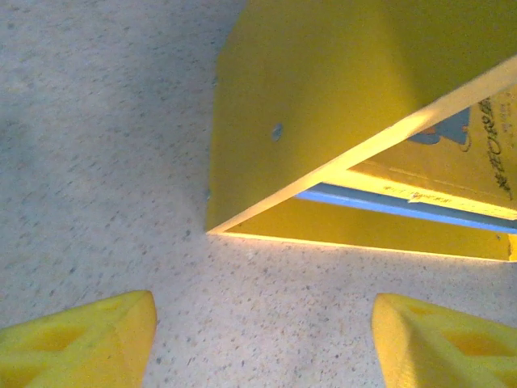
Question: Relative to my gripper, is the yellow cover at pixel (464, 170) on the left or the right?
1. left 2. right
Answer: 2

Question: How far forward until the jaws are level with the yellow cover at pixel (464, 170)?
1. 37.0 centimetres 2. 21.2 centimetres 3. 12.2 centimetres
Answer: 3

